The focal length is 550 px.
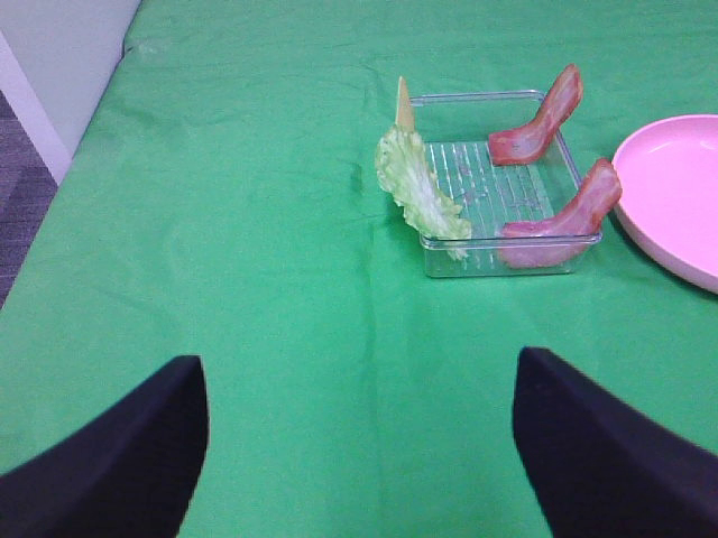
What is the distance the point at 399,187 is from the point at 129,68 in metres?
0.431

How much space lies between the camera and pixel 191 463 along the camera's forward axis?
0.110 m

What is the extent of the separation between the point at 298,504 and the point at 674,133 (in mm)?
461

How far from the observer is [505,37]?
2.266 ft

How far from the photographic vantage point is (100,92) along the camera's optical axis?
0.634m

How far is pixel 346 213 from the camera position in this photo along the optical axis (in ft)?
1.639

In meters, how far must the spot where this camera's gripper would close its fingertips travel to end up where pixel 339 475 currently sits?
0.254

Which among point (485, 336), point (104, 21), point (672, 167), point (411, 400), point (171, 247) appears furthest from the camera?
point (104, 21)

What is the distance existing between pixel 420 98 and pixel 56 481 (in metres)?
0.503

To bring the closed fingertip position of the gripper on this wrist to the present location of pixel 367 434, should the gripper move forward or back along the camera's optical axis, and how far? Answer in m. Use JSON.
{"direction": "forward", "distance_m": 0.244}

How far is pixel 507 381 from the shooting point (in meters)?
0.387

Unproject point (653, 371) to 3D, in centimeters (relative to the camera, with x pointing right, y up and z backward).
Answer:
(20.7, -8.9, -38.9)

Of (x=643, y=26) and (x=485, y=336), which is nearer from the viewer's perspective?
(x=485, y=336)

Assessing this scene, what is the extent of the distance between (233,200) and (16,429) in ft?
0.806

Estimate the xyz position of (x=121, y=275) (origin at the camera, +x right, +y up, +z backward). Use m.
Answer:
(-0.194, -0.025, -0.461)

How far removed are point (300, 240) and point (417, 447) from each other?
0.202 metres

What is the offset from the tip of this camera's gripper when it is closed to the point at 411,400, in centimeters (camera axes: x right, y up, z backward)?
(3.7, -7.5, -25.9)

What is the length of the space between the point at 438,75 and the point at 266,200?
26.7 centimetres

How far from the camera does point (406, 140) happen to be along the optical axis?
449 millimetres

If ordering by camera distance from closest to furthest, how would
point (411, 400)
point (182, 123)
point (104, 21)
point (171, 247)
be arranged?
point (411, 400) → point (171, 247) → point (182, 123) → point (104, 21)

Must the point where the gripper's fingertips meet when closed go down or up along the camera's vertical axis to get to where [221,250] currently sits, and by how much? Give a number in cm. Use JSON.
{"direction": "up", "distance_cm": 2.7}

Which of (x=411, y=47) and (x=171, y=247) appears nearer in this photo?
(x=171, y=247)

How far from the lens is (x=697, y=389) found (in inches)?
14.93

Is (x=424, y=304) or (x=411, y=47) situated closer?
(x=424, y=304)

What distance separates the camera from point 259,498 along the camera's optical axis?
0.341 meters

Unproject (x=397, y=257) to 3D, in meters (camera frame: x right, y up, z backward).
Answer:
(0.035, -0.011, -0.463)

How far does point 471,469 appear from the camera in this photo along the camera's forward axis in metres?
0.349
